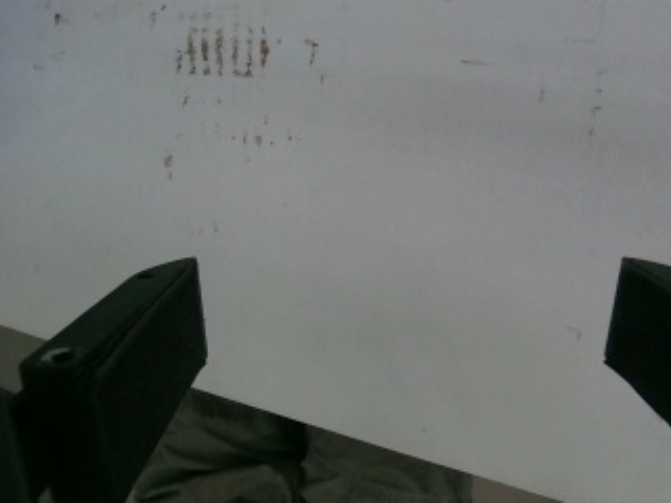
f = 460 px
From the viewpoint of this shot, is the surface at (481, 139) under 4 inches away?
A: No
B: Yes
A: No

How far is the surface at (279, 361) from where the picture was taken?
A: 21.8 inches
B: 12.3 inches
B: 12.3 inches

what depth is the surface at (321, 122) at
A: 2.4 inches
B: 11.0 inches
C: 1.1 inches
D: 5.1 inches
B: 11.0 inches

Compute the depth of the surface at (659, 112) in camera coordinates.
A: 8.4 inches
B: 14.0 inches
A: 8.4 inches

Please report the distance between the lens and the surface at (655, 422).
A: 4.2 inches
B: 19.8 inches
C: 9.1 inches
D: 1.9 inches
C: 9.1 inches

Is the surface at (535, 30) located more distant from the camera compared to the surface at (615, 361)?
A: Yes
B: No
A: Yes

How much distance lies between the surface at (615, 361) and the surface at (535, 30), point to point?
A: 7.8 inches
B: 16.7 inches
A: 7.8 inches

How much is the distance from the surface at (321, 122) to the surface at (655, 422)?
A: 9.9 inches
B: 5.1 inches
A: 9.9 inches

